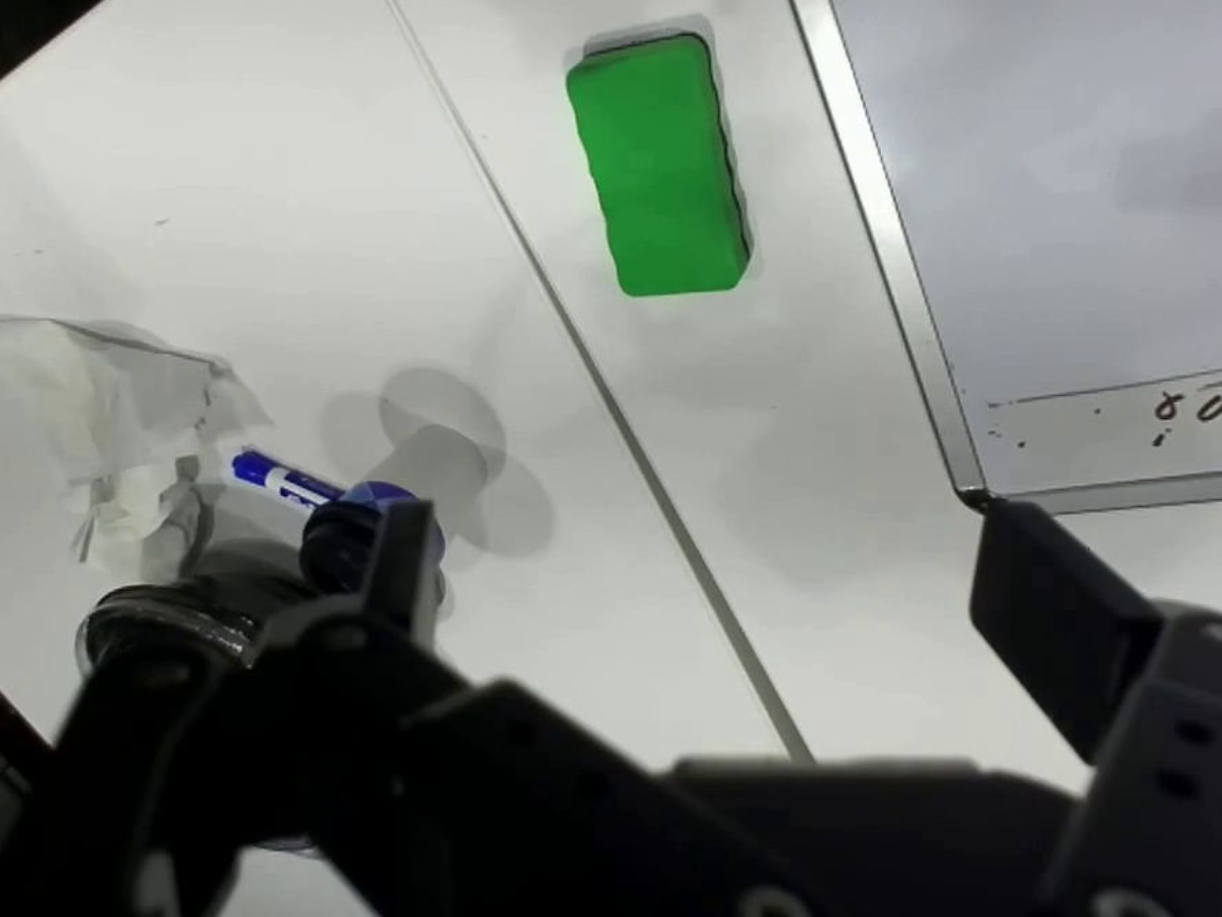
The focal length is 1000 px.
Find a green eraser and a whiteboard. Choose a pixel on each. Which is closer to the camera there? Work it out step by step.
Green eraser: pixel (643, 92), depth ≈ 39.4 cm
Whiteboard: pixel (1111, 85), depth ≈ 33.6 cm
Comparison: 33.6 < 39.4
Answer: whiteboard
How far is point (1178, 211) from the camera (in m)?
0.349
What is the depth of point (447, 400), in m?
0.556
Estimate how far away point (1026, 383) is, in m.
0.408
